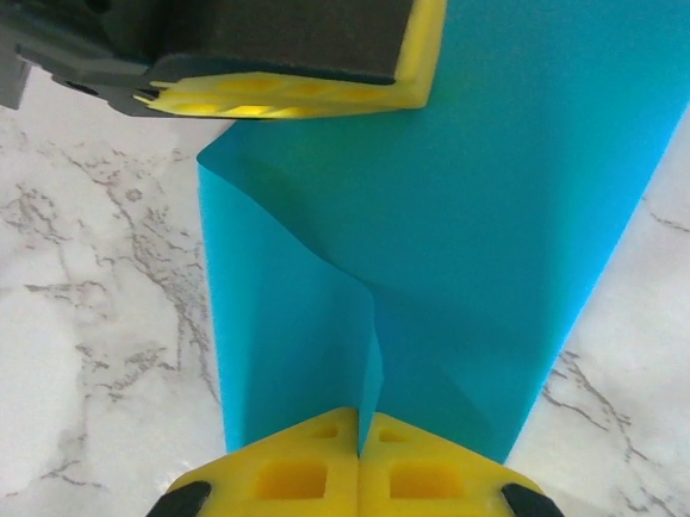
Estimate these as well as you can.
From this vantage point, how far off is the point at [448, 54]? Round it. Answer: 0.11 m
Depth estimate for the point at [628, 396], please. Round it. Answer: 0.08 m
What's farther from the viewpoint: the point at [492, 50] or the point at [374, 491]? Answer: the point at [492, 50]
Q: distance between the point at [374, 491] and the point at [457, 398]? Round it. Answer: 0.04 m
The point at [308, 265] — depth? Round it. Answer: 0.11 m
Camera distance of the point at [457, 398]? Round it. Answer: 0.09 m
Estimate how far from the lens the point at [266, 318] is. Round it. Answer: 0.11 m
